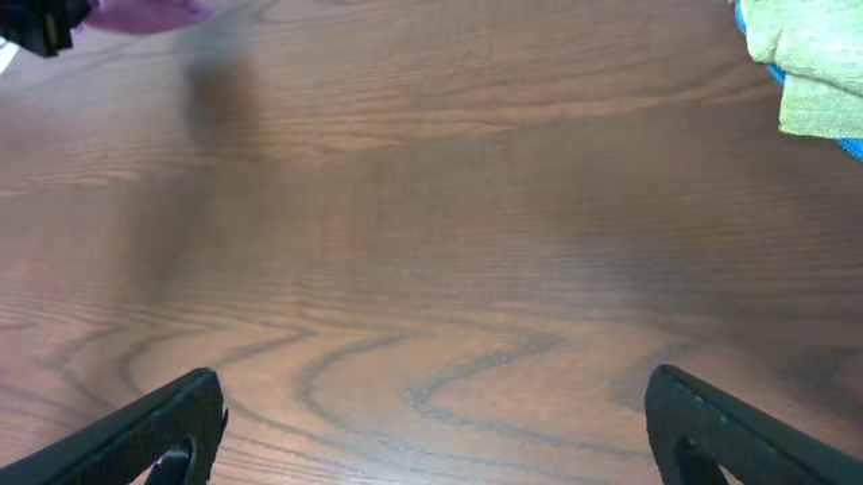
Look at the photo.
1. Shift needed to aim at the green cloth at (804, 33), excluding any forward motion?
24.3 cm to the right, 7.7 cm up.
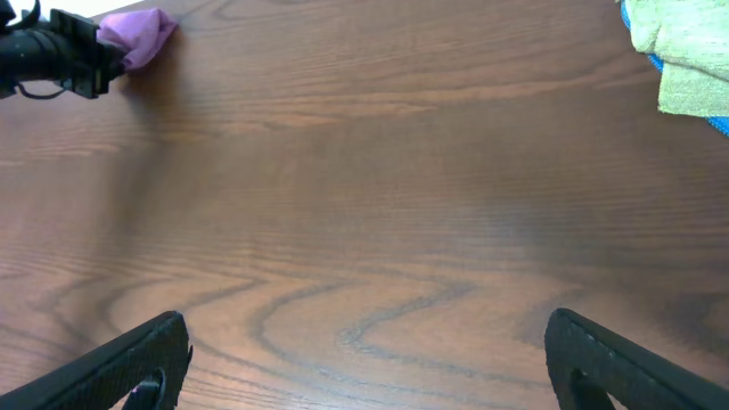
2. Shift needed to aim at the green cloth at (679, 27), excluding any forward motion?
24.5 cm to the right, 7.7 cm up.
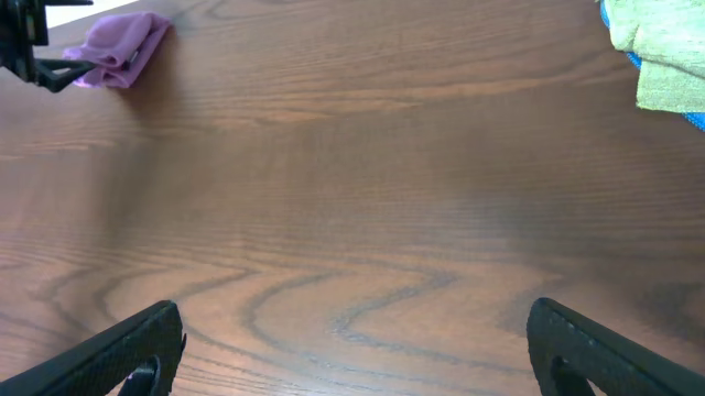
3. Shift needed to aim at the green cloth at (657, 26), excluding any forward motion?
24.5 cm to the right, 7.7 cm up.
